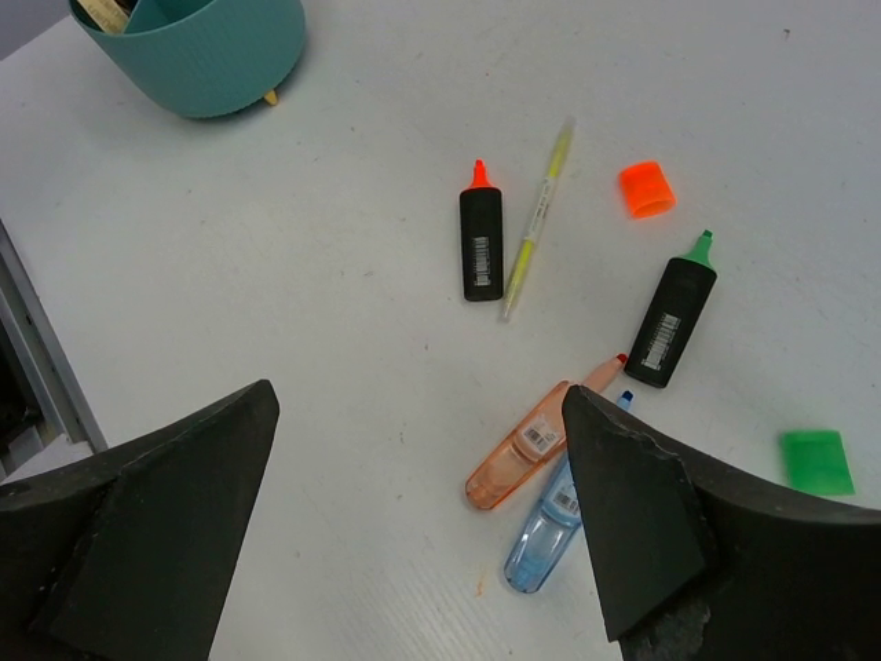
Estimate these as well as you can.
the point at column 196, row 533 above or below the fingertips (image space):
Below
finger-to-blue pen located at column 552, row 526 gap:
16 cm
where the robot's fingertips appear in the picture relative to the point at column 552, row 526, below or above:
Above
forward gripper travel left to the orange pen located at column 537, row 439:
6 cm
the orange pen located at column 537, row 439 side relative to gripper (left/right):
Right
